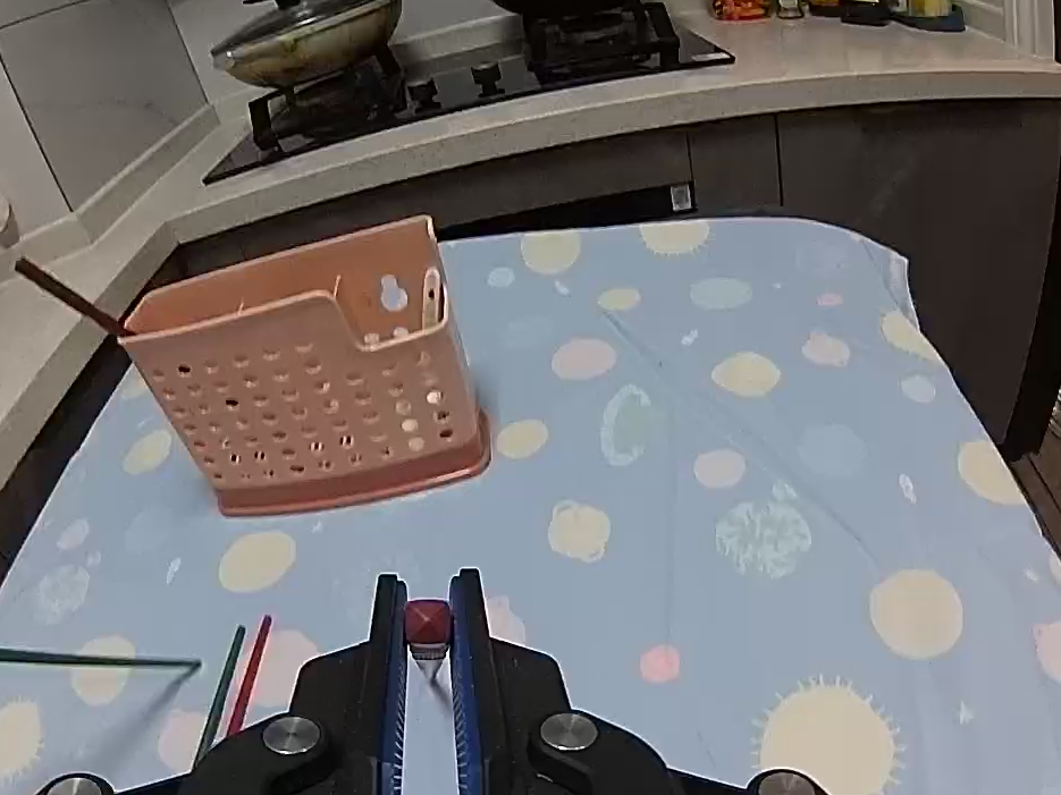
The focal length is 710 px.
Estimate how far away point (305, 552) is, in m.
0.411
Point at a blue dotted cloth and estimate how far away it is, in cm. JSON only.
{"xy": [768, 544], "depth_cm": 32.3}
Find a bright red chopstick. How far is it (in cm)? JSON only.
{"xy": [252, 667], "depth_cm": 35.1}
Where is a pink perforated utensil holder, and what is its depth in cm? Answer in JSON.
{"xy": [309, 375], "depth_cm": 37.5}
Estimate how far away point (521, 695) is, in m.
0.087
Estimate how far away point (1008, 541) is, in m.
0.270
